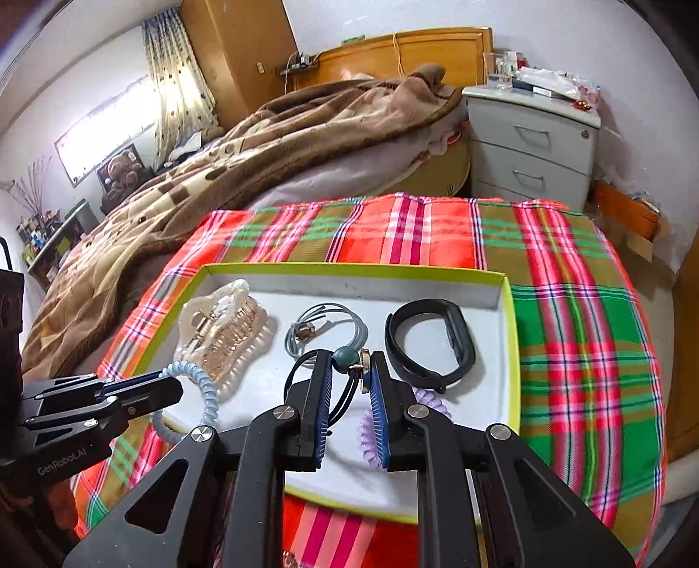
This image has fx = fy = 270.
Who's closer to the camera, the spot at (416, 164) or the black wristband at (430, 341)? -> black wristband at (430, 341)
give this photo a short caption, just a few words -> gripper holding a hair tie in a bedroom
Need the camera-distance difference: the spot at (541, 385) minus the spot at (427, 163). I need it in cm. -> -52.1
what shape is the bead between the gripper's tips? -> it's round, like a little ball.
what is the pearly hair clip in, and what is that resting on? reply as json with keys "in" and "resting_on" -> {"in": "white tray with a yellow-green rim", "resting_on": "plaid cloth"}
